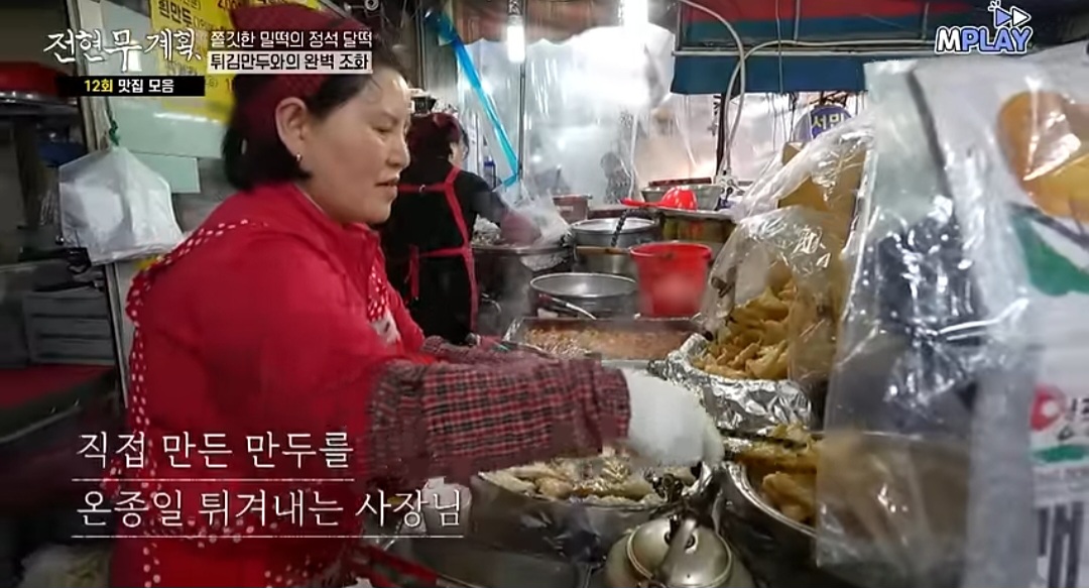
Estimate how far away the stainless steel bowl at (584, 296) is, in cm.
164.0
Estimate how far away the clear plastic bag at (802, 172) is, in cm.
99.9
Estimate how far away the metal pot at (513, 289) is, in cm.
212.1
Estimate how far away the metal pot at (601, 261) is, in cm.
194.1
